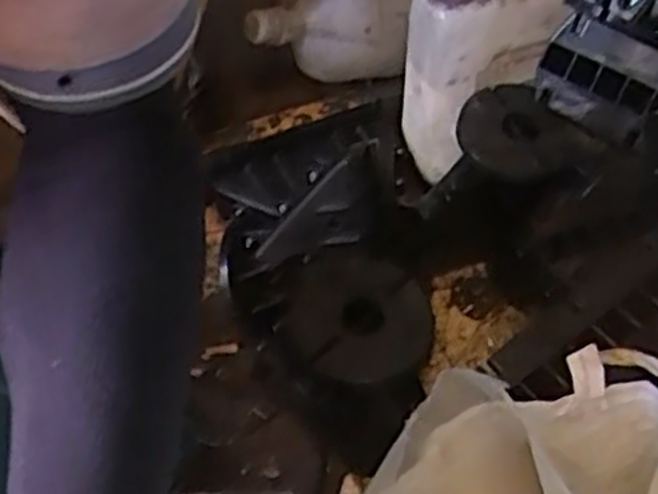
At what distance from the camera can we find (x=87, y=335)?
287 mm

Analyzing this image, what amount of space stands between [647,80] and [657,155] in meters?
0.077

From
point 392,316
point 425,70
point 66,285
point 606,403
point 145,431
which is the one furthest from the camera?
point 425,70

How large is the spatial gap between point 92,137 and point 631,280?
21.10 inches

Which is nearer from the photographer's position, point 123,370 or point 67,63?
point 123,370

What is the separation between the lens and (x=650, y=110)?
32.05 inches

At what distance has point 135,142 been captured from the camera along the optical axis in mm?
364

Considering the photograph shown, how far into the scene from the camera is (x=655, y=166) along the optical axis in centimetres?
79.6

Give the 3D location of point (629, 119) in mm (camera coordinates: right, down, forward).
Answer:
(279, -118, 830)

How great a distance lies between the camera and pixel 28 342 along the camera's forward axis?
0.303 m

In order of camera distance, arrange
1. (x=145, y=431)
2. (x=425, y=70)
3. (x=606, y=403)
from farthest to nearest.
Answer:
(x=425, y=70) → (x=606, y=403) → (x=145, y=431)

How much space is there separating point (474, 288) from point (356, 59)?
0.286 metres

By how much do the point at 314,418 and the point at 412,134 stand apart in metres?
0.364

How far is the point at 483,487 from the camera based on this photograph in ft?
2.088

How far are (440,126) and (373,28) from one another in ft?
0.416

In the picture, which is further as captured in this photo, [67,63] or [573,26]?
[573,26]

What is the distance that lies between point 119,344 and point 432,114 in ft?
2.272

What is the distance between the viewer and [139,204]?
337 millimetres

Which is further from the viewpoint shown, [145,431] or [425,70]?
[425,70]

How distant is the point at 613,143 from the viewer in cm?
83.9

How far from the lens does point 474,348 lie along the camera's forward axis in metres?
0.888

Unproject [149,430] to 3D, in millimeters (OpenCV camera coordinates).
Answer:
(-55, 56, 269)

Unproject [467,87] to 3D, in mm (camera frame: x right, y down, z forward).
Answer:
(138, -158, 891)
